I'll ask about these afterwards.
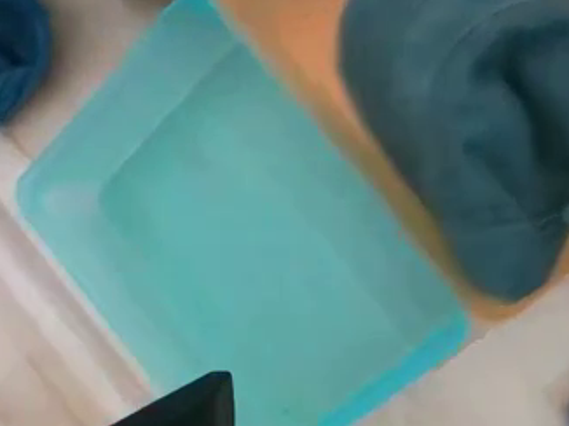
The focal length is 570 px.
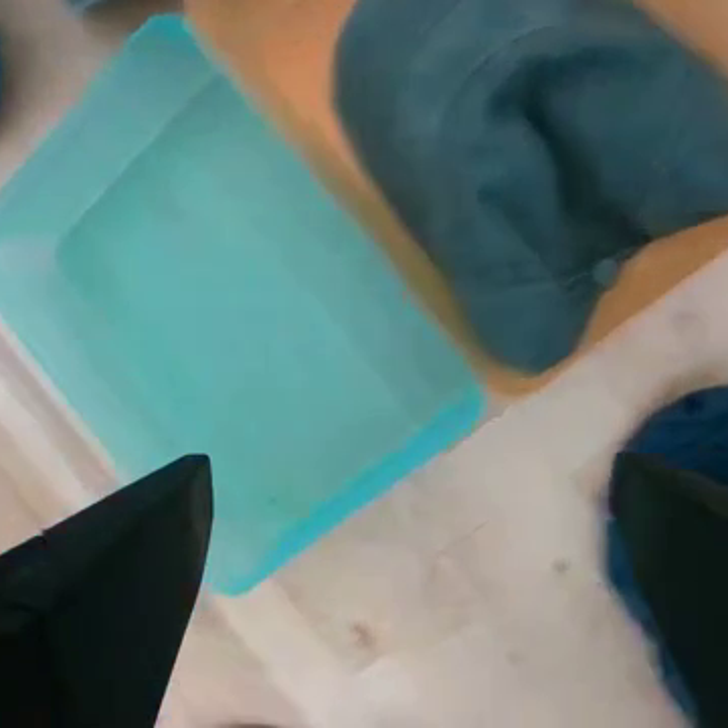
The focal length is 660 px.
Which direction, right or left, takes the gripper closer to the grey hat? right
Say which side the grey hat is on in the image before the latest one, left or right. right
